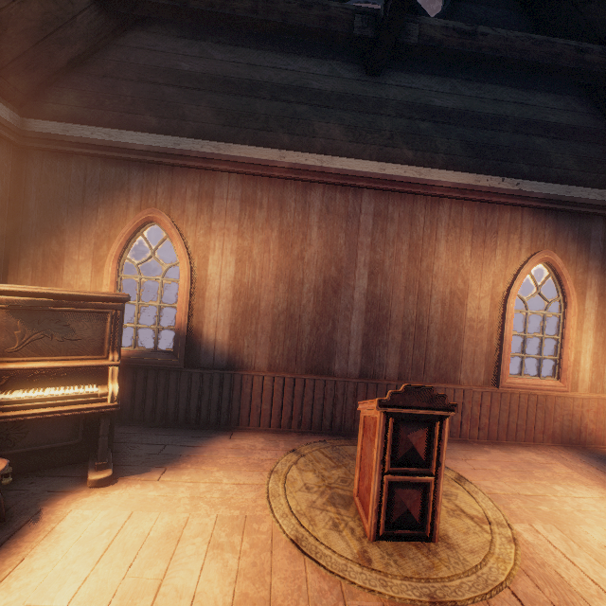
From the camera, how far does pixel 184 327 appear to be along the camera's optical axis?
4.35 metres

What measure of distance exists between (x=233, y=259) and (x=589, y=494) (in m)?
5.31

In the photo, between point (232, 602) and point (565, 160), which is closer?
point (232, 602)

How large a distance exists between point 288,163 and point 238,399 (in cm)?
354

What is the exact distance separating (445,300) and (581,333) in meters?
2.36

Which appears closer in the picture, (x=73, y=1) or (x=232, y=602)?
(x=232, y=602)

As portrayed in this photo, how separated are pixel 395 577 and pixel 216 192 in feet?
15.3

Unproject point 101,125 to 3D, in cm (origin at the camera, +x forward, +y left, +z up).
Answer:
(435, 289, 255)

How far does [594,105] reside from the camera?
4930 millimetres

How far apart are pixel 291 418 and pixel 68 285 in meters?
3.72

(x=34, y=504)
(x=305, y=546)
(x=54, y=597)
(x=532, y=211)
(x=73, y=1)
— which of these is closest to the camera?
(x=54, y=597)

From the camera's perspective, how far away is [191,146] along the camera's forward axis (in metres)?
4.32

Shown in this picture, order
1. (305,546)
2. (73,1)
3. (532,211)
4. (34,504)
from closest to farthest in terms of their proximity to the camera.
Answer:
(305,546) < (34,504) < (73,1) < (532,211)

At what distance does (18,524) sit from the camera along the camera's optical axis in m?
2.41

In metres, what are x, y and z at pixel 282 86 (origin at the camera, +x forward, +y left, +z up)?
(4.54, 0.31, 3.24)

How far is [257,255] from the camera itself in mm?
4500

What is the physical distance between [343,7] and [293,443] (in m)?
5.91

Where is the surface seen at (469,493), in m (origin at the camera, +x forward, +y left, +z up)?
(3.32, -1.82, -2.09)

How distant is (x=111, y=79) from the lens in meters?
4.36

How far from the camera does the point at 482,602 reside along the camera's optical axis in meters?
2.08

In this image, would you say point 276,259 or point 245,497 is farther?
point 276,259

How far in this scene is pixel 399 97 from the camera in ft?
15.4

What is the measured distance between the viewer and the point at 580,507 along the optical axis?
3.28 meters
